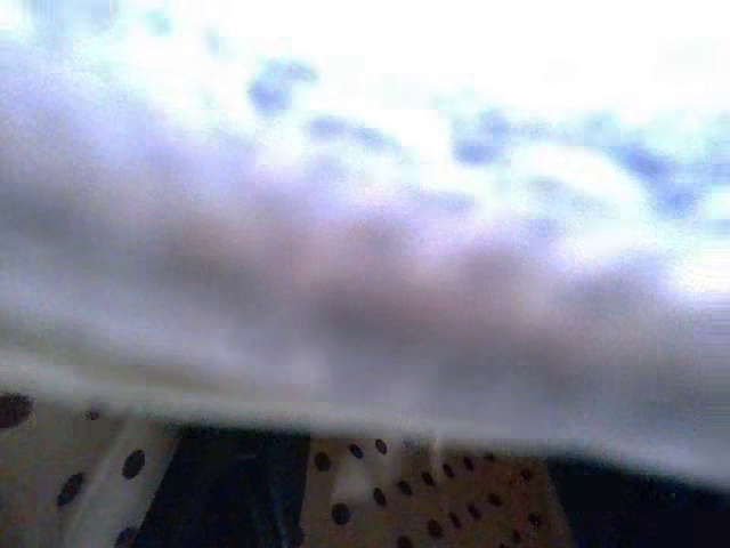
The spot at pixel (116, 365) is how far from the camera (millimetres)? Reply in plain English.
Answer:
The spot at pixel (116, 365) sits 68 millimetres from the camera.
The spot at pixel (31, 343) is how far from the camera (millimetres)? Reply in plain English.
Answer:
The spot at pixel (31, 343) sits 65 millimetres from the camera.
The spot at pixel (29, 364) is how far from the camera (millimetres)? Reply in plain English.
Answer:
The spot at pixel (29, 364) sits 64 millimetres from the camera.
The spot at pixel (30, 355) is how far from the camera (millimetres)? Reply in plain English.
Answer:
The spot at pixel (30, 355) sits 64 millimetres from the camera.
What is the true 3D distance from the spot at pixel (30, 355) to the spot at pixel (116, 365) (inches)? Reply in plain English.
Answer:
The distance from the spot at pixel (30, 355) to the spot at pixel (116, 365) is 0.5 inches.
